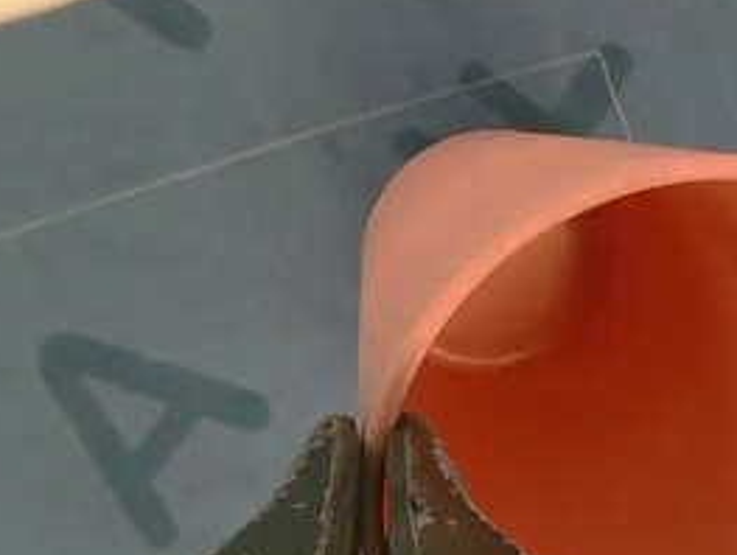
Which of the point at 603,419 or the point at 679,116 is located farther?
the point at 679,116

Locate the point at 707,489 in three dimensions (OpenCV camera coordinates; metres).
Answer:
(0.061, 0.038, 0.195)

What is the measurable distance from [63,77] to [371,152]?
0.079 metres

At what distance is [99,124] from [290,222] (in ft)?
0.175

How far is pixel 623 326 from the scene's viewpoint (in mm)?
247

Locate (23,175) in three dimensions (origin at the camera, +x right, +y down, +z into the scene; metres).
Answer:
(-0.086, -0.026, 0.279)

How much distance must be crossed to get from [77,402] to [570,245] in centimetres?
13.2

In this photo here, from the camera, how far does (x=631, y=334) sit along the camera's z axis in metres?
0.243

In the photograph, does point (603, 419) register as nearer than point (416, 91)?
Yes

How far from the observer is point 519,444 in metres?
0.233

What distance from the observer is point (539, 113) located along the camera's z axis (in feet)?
0.894

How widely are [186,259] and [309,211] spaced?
34mm

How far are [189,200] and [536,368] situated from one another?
0.096m

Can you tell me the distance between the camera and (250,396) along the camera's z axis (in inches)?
11.24

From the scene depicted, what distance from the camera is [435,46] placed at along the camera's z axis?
0.889 ft

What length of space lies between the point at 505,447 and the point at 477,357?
4.2 centimetres

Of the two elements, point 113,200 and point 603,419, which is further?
point 113,200

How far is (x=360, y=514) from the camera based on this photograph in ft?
0.348

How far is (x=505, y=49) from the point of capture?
271mm

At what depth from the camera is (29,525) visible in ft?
0.957

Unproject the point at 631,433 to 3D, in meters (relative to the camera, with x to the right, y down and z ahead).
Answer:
(0.054, 0.032, 0.221)
